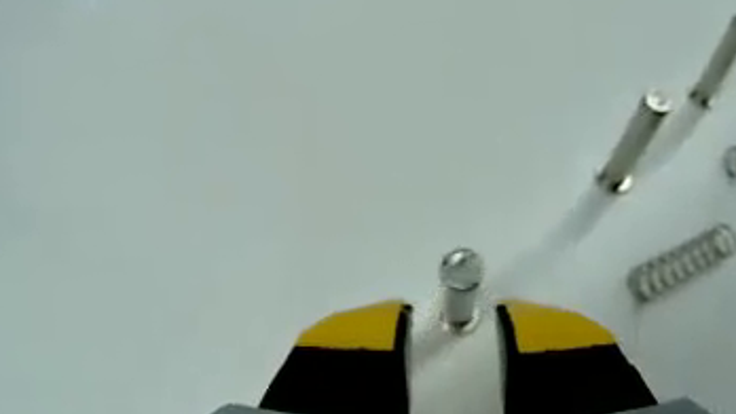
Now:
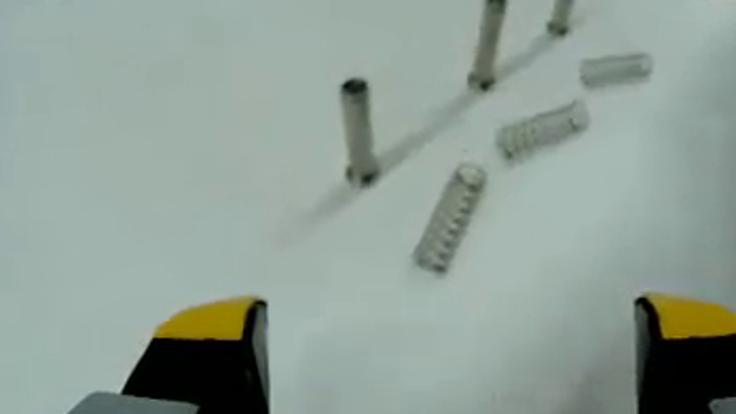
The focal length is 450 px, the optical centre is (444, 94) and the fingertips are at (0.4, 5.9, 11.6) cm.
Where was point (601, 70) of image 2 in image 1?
out of view
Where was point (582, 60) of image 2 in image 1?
[726, 144]
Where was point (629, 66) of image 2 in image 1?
out of view
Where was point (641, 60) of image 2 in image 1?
out of view
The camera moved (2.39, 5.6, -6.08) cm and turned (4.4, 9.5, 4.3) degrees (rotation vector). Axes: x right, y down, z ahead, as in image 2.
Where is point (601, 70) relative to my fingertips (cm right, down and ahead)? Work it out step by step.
In image 1: out of view, so can't triangulate
Estimated depth ≈ 27.4 cm
Right of the camera ≈ 10.0 cm
Down from the camera ≈ -1.5 cm
From the fingertips = (right, down, depth) - fingertips = (10.0, -1.5, 27.4) - (0.4, 5.9, 11.6) = (9.6, -7.4, 15.8) cm
Between the fingers? no
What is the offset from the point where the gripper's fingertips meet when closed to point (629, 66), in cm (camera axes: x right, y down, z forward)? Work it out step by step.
In image 1: out of view, so can't triangulate
Estimated depth ≈ 27.9 cm
Right of the camera ≈ 12.2 cm
Down from the camera ≈ -1.9 cm
From the fingertips = (right, down, depth) - fingertips = (12.2, -1.9, 27.9) - (0.4, 5.9, 11.6) = (11.8, -7.8, 16.3) cm
Between the fingers? no
